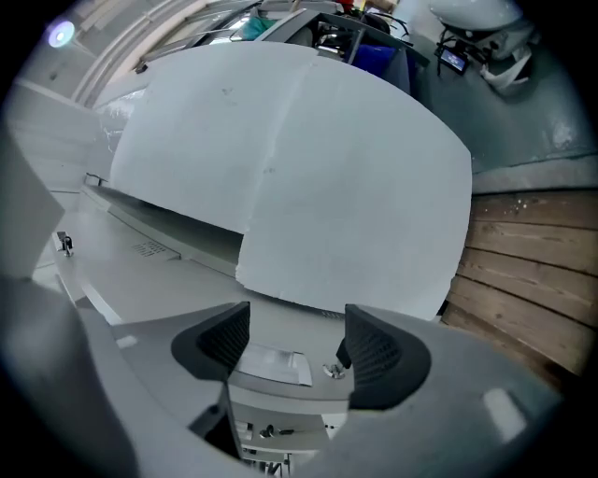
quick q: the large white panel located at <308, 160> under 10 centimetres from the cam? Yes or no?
no
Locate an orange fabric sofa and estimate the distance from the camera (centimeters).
not in frame
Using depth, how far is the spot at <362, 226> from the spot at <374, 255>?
5.6 centimetres
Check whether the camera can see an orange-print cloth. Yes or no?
no
